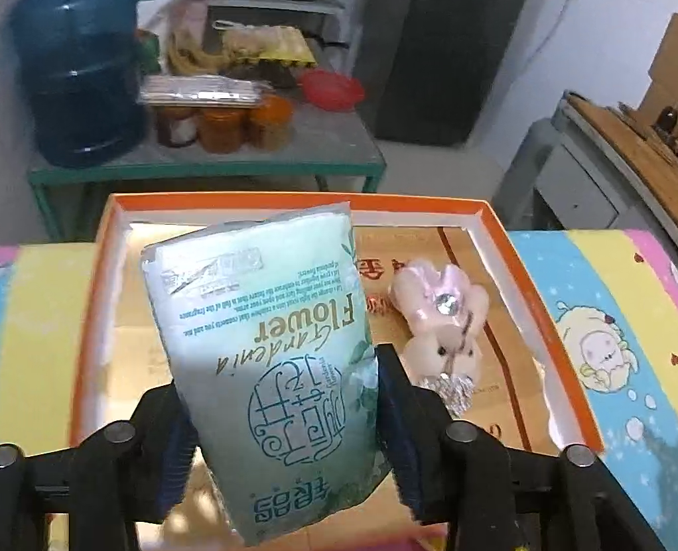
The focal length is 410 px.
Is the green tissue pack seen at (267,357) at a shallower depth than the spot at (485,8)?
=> Yes
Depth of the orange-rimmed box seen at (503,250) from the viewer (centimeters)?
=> 30.9cm
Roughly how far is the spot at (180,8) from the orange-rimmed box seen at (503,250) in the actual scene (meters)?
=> 1.066m
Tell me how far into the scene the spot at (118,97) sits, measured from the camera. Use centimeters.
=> 65.5cm
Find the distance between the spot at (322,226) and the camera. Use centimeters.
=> 8.8cm
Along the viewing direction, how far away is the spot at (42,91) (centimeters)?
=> 54.6cm
